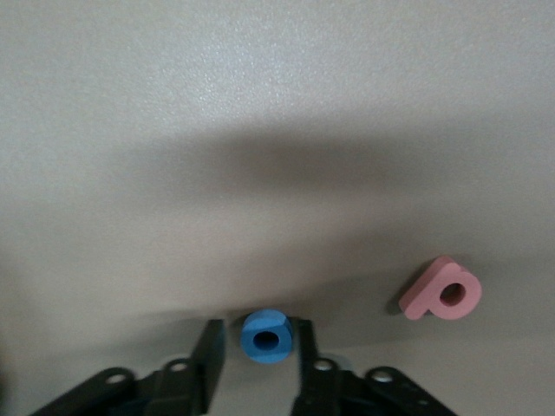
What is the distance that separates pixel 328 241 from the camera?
14.8 centimetres

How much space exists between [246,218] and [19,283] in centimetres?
11.3

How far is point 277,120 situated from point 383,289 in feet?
0.293

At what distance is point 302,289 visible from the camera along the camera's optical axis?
155 millimetres

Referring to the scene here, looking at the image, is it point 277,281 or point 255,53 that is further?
point 277,281

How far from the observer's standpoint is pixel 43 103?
0.135 m

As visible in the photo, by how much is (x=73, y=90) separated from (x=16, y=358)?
0.447 feet

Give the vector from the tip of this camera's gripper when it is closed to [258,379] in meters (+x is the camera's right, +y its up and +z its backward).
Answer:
(0.000, -0.022, -0.004)

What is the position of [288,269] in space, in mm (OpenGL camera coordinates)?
(4, -26, -152)

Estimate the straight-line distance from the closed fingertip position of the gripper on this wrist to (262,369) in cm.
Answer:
1.7

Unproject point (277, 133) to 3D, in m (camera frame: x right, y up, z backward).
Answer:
(-0.001, 0.032, -0.136)

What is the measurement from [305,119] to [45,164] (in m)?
0.111

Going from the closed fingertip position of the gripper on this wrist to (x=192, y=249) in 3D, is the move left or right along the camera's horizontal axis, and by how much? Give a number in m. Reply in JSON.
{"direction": "left", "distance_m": 0.029}

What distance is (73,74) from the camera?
0.131 meters

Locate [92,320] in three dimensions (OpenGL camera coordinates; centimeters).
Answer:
(-9.1, -5.2, -16.1)

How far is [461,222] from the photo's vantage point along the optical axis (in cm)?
14.5

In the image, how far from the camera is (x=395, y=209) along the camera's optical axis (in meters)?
0.144

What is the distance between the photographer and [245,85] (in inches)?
5.18

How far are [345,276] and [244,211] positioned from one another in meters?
0.055

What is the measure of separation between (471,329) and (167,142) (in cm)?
16.3

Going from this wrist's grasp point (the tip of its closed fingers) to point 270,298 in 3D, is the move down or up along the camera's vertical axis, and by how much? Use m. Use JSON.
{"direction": "up", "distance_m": 0.022}

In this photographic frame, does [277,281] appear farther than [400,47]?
Yes

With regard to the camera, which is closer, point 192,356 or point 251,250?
point 192,356

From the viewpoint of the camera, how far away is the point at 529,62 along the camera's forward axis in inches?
5.02

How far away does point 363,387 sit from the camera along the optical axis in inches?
4.36
